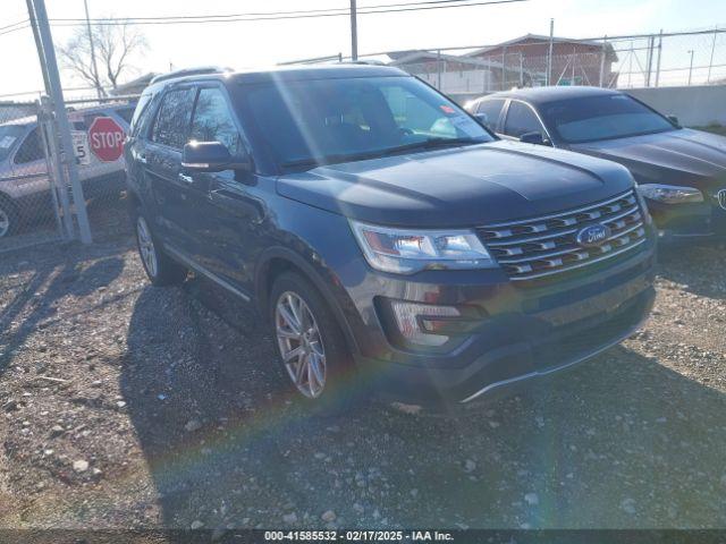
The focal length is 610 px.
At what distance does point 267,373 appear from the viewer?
415 cm

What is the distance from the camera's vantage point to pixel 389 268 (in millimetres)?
2699

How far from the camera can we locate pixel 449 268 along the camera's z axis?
8.64 ft

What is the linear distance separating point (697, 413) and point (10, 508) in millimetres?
3611

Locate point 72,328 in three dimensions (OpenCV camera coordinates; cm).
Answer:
(-256, 49, 535)

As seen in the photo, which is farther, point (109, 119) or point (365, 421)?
point (109, 119)

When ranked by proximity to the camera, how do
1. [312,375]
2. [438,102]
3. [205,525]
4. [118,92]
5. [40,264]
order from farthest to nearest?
[118,92], [40,264], [438,102], [312,375], [205,525]

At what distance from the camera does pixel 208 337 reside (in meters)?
4.83

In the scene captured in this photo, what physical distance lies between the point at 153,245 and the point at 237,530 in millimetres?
3691

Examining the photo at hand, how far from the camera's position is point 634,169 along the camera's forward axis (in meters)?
5.56

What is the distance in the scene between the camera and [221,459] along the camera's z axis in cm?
327

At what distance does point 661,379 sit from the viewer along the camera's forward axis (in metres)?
3.67

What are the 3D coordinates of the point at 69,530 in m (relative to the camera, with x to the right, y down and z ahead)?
(-1.37, 1.21, 2.83)

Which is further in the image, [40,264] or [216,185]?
[40,264]

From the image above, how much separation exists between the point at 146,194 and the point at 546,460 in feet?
13.5

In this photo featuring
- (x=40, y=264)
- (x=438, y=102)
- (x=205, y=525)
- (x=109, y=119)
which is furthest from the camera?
(x=109, y=119)

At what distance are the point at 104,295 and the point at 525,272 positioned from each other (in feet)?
15.9

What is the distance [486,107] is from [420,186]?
16.8 ft

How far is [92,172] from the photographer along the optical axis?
401 inches

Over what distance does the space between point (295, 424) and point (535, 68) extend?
18.4 meters

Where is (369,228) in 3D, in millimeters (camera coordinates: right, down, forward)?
(29, -200, 2781)

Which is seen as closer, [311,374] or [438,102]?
[311,374]

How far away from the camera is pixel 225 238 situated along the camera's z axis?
397 centimetres
